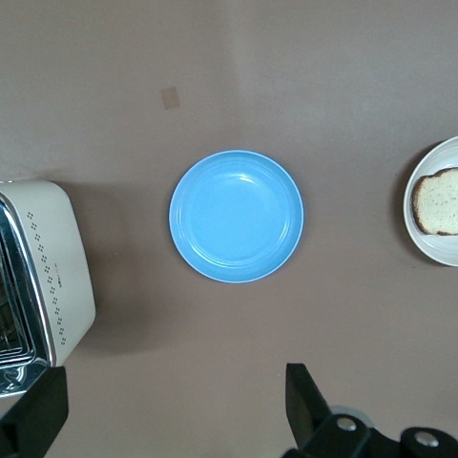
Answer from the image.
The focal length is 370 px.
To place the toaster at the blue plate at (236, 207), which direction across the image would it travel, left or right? right
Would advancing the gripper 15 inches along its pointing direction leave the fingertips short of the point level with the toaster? no
